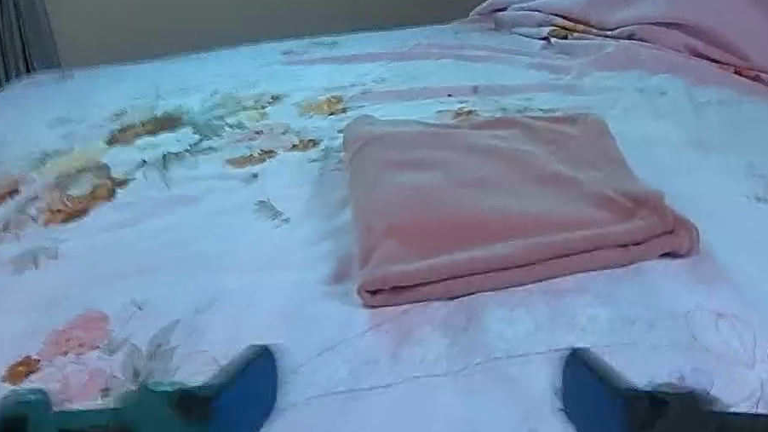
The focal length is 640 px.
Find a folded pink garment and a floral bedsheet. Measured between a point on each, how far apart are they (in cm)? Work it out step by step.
Folded pink garment: pixel (501, 201), depth: about 49.6 cm
Floral bedsheet: pixel (160, 244), depth: about 53.3 cm
Difference in the image plane: about 29.7 cm
Depth difference = 53.3 - 49.6 = 3.7 cm
Total distance = sqrt(difference in the image plane^2 + depth difference^2) = sqrt(29.7^2 + 3.7^2) = 29.9 cm
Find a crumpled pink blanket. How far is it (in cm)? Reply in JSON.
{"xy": [679, 5], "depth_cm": 93.4}
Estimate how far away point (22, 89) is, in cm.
121.1
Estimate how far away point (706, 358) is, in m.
0.35
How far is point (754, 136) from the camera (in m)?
0.70
